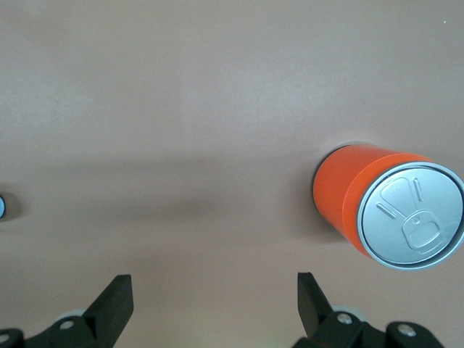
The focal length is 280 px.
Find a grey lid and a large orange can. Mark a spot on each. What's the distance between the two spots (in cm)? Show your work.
Grey lid: pixel (409, 214), depth ≈ 39.9 cm
Large orange can: pixel (394, 202), depth ≈ 39.7 cm
Difference in the image plane ≈ 3.0 cm
Depth difference = 39.9 − 39.7 = 0.2 cm
Total distance = √(difference in the image plane² + depth difference²) = √(3.0² + 0.2²) = 3.0 cm
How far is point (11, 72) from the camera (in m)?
0.55
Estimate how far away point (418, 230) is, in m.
0.40
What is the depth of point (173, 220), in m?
0.61
